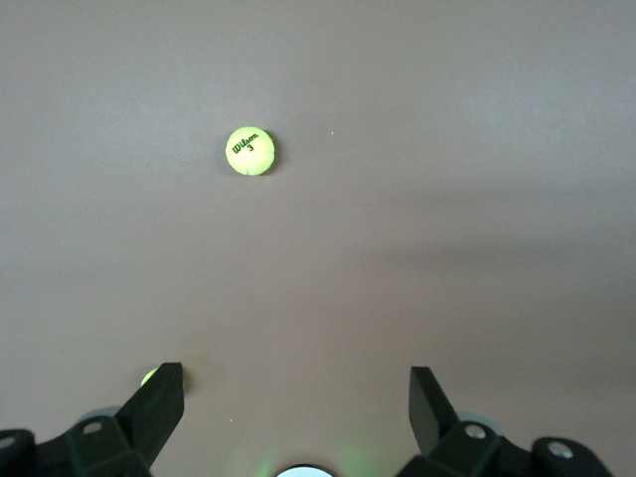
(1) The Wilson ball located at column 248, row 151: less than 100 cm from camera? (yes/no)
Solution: yes
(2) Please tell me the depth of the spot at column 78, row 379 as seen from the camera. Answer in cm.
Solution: 67.3 cm
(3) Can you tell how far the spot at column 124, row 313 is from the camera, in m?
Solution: 0.645 m
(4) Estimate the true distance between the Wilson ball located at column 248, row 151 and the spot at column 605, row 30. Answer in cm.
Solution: 53.5 cm
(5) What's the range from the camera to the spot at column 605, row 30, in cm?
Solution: 54.6 cm
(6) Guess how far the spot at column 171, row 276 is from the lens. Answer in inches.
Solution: 24.8 in
